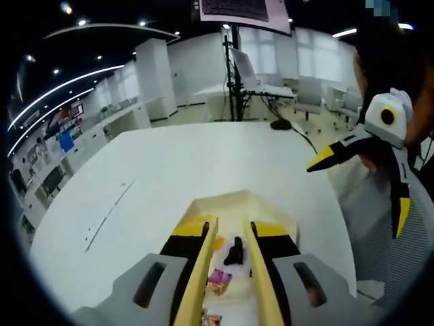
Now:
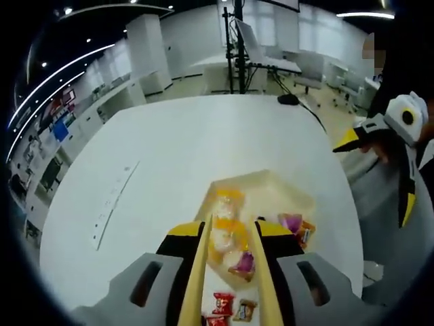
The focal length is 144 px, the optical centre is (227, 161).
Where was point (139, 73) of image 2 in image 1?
[146, 97]
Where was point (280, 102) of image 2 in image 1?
[272, 128]
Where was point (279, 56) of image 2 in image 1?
[278, 83]
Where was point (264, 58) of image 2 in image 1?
[258, 86]
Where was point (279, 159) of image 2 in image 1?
[264, 181]
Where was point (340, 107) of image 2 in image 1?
[341, 130]
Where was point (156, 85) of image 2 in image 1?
[161, 111]
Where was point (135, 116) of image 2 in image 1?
[137, 138]
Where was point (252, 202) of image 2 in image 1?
[231, 221]
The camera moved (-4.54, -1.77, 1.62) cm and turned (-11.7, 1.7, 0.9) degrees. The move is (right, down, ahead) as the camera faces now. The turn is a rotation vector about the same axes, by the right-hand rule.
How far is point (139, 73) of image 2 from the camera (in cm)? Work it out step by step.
Same point in image 1: (146, 97)
Lens distortion: too large to triangulate
Depth ≈ 298.3 cm
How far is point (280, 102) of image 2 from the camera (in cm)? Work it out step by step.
Same point in image 1: (272, 128)
Lens distortion: too large to triangulate
Depth ≈ 53.2 cm
